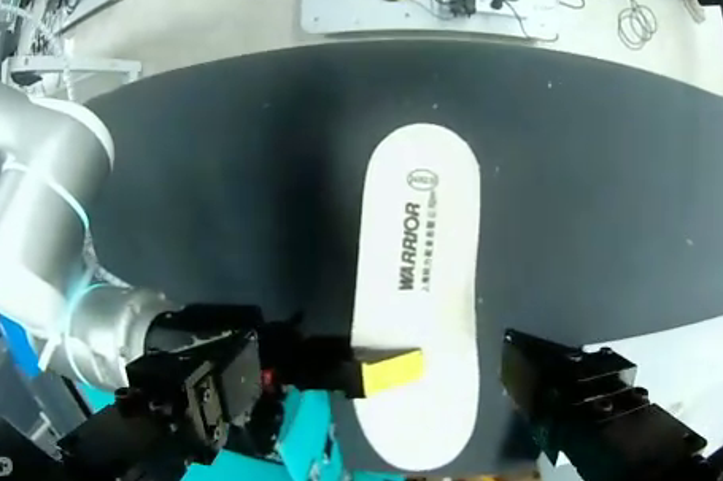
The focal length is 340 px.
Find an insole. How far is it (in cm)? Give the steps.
Position in the image: (417, 261)
Opposite edges: (355, 297), (474, 298)
Size in the image = sqrt((474 - 355)^2 + (298 - 297)^2) = 119 px
Actual size: about 7.0 cm
Depth = focal length * actual size / size in the image = 340 * 7.0 / 119 = 20.0 cm
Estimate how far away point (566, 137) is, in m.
0.31
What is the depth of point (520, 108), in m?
0.30
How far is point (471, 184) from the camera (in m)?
0.18
